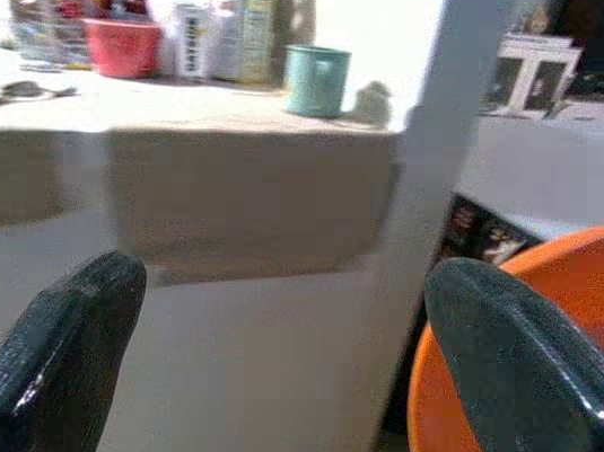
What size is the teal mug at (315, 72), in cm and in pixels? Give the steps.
Physical size: about 7.8 cm
Edge pixels: (309, 116), (319, 47)
Size in pixels = sqrt((319 - 309)^2 + (116 - 47)^2) = 70 px
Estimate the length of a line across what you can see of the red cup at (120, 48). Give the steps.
Physical size: about 10.0 cm
Edge pixels: (89, 48), (157, 48)
Size in pixels = 157 - 89 = 68 px
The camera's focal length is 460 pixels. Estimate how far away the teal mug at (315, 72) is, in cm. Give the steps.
Distance = focal length * physical size / size in pixels = 460 * 7.8 / 70 = 51.3 cm
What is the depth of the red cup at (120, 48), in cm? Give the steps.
Distance = focal length * physical size / size in pixels = 460 * 10.0 / 68 = 67.6 cm
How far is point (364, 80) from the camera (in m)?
0.600
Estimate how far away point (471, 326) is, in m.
0.084
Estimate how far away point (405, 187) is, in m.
0.561
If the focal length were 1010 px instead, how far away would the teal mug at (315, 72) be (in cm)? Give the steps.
Distance = focal length * physical size / size in pixels = 1010 * 7.8 / 70 = 112.5 cm
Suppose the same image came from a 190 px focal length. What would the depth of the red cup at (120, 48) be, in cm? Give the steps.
Distance = focal length * physical size / size in pixels = 190 * 10.0 / 68 = 27.9 cm
